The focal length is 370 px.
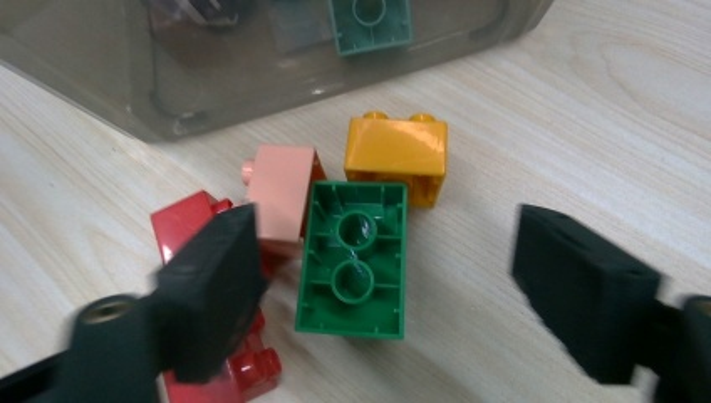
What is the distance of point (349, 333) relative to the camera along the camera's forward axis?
10.5 cm

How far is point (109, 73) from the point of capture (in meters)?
0.112

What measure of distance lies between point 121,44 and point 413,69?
0.351 ft

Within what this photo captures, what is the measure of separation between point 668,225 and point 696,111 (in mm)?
52

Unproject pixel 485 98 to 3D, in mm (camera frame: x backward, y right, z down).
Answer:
(-155, 55, -44)

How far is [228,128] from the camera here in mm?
161

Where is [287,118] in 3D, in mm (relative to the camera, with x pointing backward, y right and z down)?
(-160, -29, -36)

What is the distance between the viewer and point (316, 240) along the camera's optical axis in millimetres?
119

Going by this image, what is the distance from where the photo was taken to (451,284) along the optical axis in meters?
0.130

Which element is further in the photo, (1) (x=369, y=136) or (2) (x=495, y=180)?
(2) (x=495, y=180)

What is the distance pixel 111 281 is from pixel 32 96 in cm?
11.0

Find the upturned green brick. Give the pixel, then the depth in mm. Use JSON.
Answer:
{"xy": [352, 261], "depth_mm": 113}

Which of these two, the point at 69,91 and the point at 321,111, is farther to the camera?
the point at 321,111

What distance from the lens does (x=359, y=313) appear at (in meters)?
0.111

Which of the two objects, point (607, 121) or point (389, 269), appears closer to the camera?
point (389, 269)

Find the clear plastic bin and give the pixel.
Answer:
(208, 76)

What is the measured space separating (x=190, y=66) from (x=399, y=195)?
0.080 m

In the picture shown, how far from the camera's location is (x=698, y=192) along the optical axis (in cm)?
13.3

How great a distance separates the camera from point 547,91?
0.502ft
